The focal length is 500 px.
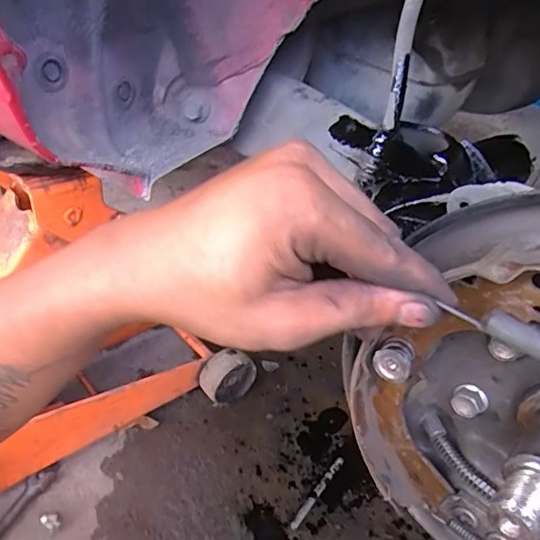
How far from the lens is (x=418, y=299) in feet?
0.640

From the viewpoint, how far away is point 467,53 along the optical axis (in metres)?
0.628

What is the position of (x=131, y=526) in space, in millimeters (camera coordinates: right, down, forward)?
(-195, 360, 660)

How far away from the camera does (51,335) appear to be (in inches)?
8.34

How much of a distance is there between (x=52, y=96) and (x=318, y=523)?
64.3cm

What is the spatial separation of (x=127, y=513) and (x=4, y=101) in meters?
0.578

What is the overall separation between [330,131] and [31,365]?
0.328 metres

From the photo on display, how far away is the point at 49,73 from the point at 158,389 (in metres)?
0.532

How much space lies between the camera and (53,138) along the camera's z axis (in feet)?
1.344

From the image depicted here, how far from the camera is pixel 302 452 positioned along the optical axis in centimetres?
80.0

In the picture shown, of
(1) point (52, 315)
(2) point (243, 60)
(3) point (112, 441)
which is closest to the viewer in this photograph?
(1) point (52, 315)

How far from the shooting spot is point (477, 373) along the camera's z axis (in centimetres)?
27.9

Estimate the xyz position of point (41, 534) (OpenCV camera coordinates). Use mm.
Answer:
(-308, 357, 623)

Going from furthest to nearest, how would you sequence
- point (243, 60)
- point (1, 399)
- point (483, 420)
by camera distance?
point (243, 60) → point (483, 420) → point (1, 399)

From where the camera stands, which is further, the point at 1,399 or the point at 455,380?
the point at 455,380

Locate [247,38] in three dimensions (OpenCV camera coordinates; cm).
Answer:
(-2.0, -19.3, 43.3)

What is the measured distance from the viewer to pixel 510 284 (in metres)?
0.221

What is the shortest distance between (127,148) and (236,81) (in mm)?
115

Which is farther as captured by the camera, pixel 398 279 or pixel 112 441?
pixel 112 441

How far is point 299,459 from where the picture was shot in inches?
31.10

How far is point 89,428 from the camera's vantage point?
70.6cm

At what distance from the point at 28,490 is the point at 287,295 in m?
0.657

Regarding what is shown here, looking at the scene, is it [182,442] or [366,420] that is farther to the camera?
[182,442]
